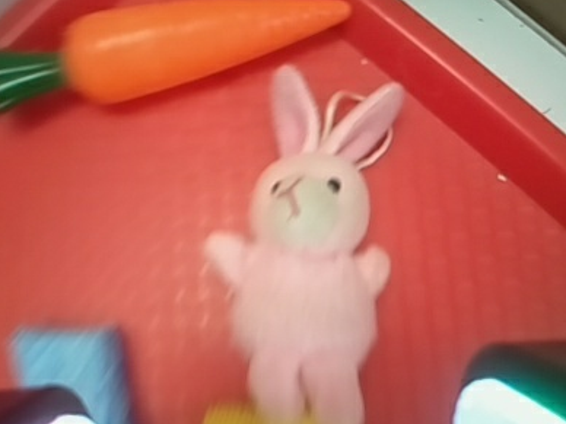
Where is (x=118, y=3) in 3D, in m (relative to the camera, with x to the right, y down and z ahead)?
(-0.060, -0.077, 0.178)

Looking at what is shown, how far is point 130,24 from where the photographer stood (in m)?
0.150

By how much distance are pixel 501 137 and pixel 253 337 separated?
0.106m

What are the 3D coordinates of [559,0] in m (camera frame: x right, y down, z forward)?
(0.103, -0.079, 0.177)

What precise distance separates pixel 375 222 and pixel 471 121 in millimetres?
48

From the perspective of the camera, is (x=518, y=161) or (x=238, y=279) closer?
(x=238, y=279)

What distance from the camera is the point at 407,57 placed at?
166 millimetres

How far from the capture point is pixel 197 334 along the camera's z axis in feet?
0.504

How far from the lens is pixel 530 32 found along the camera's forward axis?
0.190 metres

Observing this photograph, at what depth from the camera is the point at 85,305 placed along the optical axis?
0.510 ft

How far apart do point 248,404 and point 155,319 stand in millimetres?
41

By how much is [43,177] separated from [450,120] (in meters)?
0.142

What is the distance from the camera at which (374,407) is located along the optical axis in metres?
0.149

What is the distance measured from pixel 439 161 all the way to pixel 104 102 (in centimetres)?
11.5

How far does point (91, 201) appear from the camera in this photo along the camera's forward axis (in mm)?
163

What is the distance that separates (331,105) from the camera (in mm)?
157

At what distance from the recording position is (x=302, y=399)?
12.5 centimetres

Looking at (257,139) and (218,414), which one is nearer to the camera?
(218,414)

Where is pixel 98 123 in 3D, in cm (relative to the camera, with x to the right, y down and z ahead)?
(-6.5, -3.1, 17.0)

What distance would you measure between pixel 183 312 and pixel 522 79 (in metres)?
0.154

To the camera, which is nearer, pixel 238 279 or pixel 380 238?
pixel 238 279
